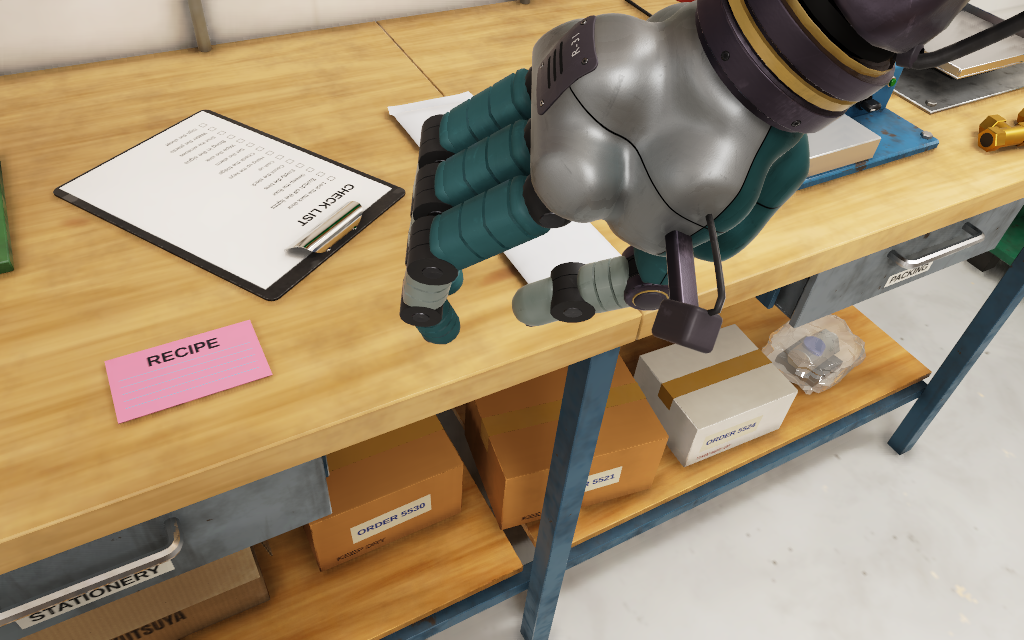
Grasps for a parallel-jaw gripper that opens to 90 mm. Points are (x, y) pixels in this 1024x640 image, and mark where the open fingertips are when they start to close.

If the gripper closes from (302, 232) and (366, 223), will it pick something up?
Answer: No

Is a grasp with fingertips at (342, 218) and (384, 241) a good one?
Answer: No

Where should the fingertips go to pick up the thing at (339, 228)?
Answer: [[312, 223], [348, 239]]

